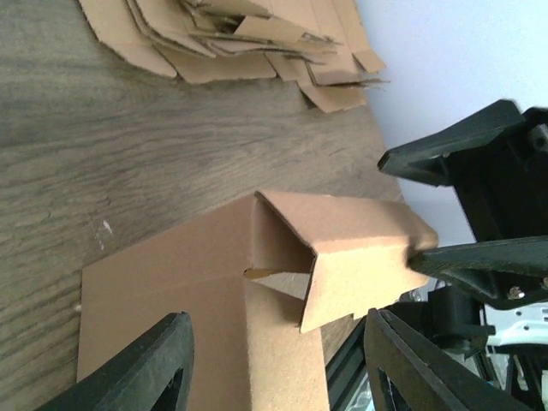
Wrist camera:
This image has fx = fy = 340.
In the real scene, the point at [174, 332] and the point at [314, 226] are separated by 6 centimeters, point to point.
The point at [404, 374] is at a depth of 7 centimeters.
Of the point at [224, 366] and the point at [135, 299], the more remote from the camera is the point at [135, 299].
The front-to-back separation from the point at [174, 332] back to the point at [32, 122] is 18 centimeters.
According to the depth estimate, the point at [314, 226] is 12 centimeters from the camera.
